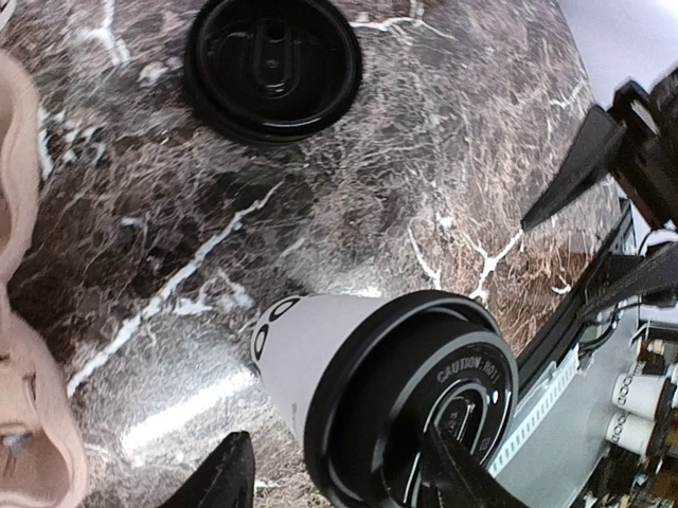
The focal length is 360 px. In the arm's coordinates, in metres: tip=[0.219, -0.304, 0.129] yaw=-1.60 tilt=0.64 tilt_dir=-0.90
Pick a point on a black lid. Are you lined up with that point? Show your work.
Black lid: at (273, 66)
Going straight down, the gripper lands at: (338, 448)
Gap right in the picture ≈ 0.015 m, ignoring height (the point only appears left of the landing spot because of the viewpoint)
Gap up in the picture ≈ 0.150 m
Picture right, in the arm's axes = (cos(yaw), sin(yaw)) = (cos(-1.60), sin(-1.60)) = (-0.029, -1.000)
Picture up, in the arm's axes = (-sin(yaw), cos(yaw)) = (1.000, -0.029)
Move = gap right × picture right + gap up × picture up = 0.015 × (-0.029, -1.000) + 0.150 × (1.000, -0.029) = (0.150, -0.019) m
Target = tip + move = (0.219, -0.304) + (0.150, -0.019) = (0.369, -0.323) m
Distance to move = √(0.150² + (-0.019)²) = 0.151 m
Lined up (within 0.02 m)? 0.151 ≥ 0.02, so no
